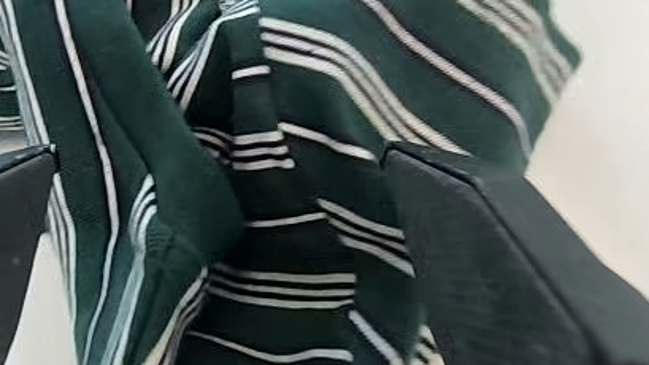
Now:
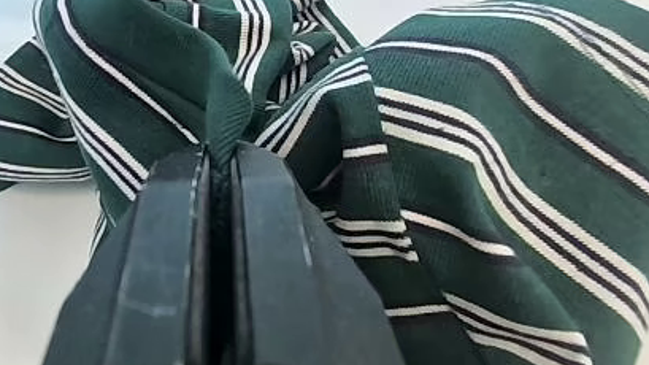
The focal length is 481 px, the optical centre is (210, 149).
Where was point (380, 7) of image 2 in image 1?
out of view
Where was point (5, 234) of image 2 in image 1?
out of view
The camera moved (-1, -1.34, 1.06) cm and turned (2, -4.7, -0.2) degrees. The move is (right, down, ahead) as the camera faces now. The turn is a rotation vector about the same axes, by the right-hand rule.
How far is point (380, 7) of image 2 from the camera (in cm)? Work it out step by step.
Same point in image 1: out of view, so can't triangulate
Depth ≈ 19.7 cm
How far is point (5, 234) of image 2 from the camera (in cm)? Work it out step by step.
Same point in image 1: out of view, so can't triangulate
Depth ≈ 20.6 cm
